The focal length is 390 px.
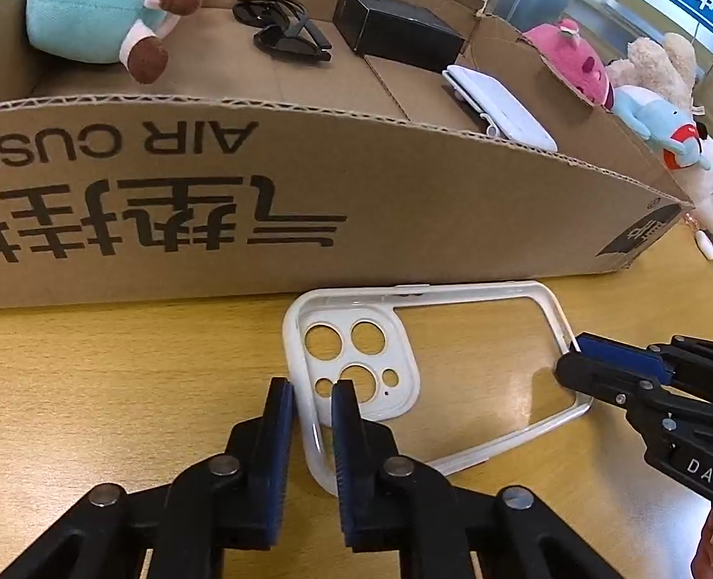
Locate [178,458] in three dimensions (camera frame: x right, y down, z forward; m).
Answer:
(-0.054, 0.053, 0.104)

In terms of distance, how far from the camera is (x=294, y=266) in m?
0.129

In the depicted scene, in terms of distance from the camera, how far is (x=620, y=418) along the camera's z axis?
0.591 feet

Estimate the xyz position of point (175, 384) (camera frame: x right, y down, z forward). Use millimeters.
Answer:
(-59, 32, 116)

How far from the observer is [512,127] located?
25.5 centimetres

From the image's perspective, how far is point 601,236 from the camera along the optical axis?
0.175 m

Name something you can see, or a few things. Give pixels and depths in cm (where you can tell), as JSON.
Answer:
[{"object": "cardboard box", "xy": [183, 228], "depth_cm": 9.6}, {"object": "black box", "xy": [398, 28], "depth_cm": 28.6}, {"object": "clear phone case", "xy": [406, 355]}]

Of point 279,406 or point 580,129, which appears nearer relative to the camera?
point 279,406

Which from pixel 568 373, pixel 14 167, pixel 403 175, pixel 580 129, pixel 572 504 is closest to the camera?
pixel 14 167

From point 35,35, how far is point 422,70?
31.9cm

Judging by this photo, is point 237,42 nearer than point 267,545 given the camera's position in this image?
No

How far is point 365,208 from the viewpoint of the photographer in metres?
0.111

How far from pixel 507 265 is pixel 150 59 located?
0.206m

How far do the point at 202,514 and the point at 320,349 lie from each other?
0.085 meters

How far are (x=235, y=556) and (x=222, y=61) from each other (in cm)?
28.5

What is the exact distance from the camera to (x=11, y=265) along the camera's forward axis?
8.3 centimetres

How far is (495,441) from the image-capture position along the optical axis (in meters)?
0.145

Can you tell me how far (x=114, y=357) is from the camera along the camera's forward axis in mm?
113
